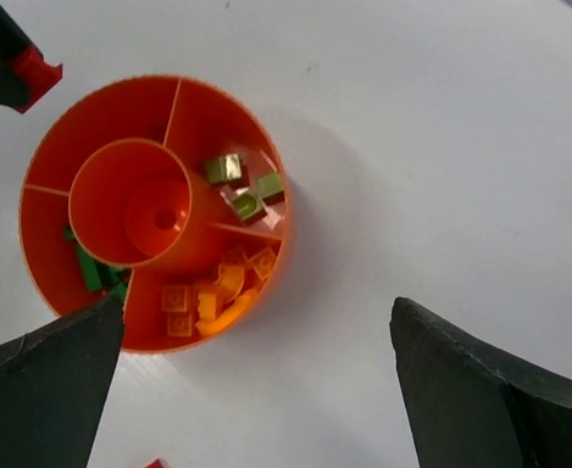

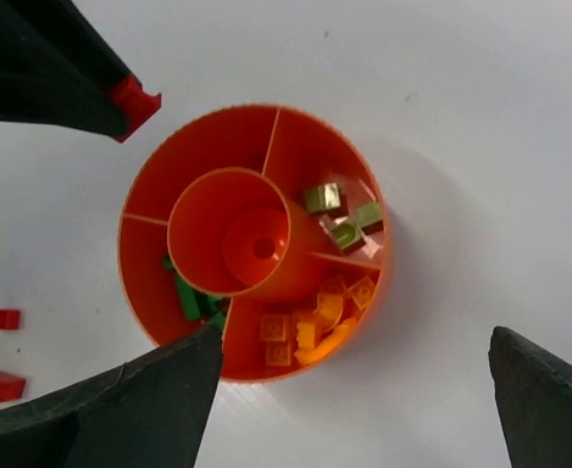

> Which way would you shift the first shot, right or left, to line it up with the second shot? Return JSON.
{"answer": "right"}
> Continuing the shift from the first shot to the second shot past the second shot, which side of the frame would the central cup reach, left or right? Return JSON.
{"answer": "right"}
